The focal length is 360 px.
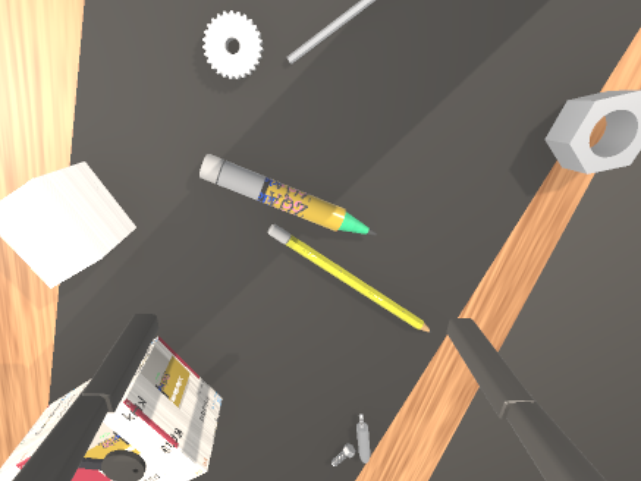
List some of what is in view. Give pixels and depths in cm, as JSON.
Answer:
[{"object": "pencil", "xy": [346, 277], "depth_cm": 24.3}, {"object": "nut", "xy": [615, 137], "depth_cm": 22.2}, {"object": "box", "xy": [143, 426], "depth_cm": 20.5}, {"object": "block", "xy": [60, 222], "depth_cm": 17.0}, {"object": "marker", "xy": [279, 195], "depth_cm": 21.0}, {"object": "gear", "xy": [229, 32], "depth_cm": 18.2}]

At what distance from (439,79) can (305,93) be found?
7.4cm

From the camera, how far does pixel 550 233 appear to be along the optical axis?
0.833 feet

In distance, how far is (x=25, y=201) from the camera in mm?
164

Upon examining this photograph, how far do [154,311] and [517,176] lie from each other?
0.26m

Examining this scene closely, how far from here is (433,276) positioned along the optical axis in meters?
0.26

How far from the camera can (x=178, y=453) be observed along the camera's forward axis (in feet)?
0.71

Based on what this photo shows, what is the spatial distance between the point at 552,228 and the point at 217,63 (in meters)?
0.23

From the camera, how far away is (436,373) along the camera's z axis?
0.29 metres

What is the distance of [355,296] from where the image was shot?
0.844ft

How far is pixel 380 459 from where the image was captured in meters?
0.33

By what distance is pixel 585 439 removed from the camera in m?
1.38

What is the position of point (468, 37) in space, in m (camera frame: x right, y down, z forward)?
(0.077, -0.107, 0.203)

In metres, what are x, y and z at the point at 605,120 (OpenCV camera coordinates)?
(0.163, -0.069, 0.229)
